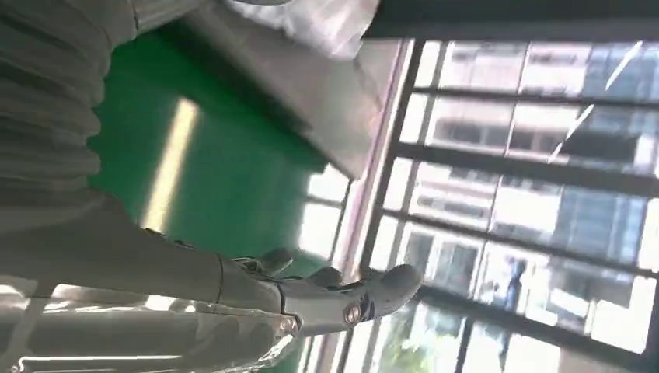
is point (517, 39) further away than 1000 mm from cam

no

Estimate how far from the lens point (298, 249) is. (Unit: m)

Looks like 0.658 m.

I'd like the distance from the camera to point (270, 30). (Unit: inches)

14.3 in from the camera.

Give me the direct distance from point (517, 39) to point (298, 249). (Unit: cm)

About 48.7 cm, straight-line.

